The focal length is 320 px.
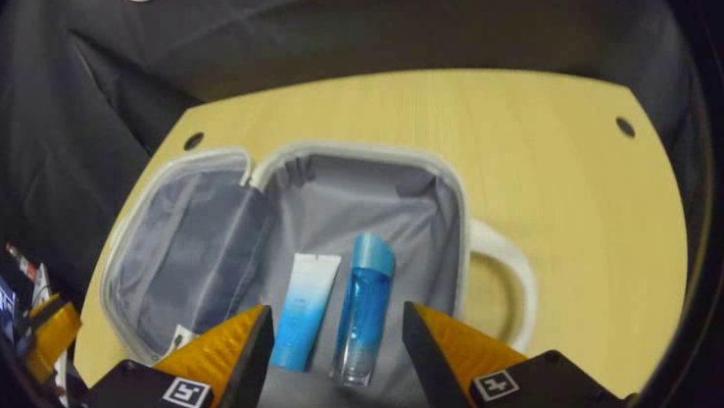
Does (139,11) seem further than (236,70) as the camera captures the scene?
No

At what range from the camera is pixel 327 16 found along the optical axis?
19.70 inches

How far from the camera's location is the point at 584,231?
0.308m

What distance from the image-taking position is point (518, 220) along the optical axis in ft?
1.112

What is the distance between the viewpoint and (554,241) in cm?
31.3

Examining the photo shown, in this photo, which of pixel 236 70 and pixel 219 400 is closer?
pixel 219 400

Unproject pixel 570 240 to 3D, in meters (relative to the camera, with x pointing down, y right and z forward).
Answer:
(0.046, 0.238, 0.307)

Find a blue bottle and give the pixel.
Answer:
[364,308]

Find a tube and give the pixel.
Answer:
[305,312]

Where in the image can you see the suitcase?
(284, 255)

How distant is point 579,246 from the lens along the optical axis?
0.300 metres

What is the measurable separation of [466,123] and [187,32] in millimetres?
508

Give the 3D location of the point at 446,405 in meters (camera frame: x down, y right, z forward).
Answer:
(0.075, 0.030, 0.084)

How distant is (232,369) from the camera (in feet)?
0.286

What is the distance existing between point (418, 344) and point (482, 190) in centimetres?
29.0

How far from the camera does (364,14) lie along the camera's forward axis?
1.661ft

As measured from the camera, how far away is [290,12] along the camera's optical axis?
0.475m

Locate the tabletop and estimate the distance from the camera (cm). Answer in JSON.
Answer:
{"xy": [567, 177], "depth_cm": 35.4}

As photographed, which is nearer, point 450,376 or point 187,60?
point 450,376

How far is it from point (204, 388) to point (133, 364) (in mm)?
27

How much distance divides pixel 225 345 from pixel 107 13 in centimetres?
64.2
